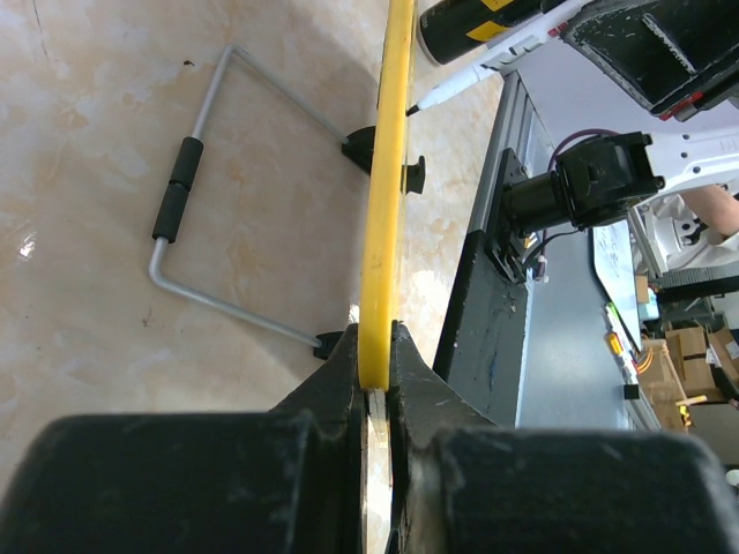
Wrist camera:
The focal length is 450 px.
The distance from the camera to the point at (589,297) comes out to 30 inches.
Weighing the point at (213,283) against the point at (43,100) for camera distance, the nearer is the point at (43,100).
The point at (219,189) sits 9 inches from the camera.
